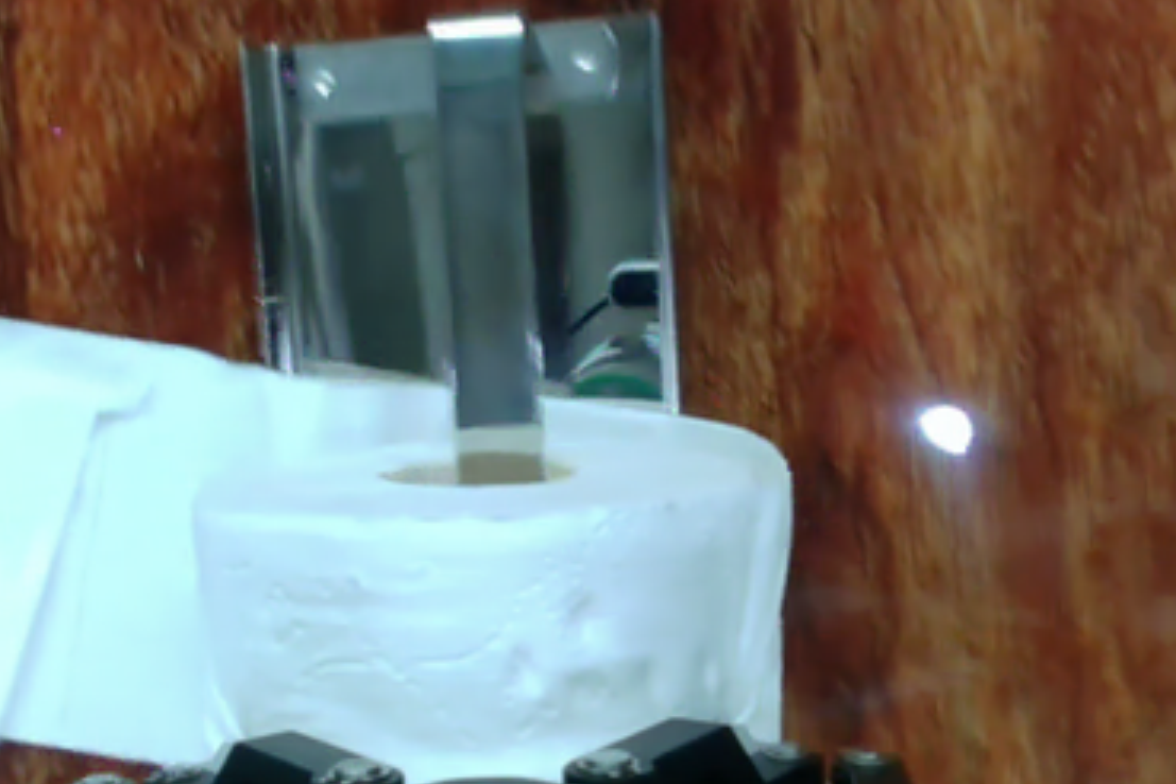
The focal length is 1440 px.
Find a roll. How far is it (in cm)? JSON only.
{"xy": [489, 578], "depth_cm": 21.7}
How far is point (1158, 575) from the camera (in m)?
0.37
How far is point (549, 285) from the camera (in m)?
0.36
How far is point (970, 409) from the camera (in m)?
0.37
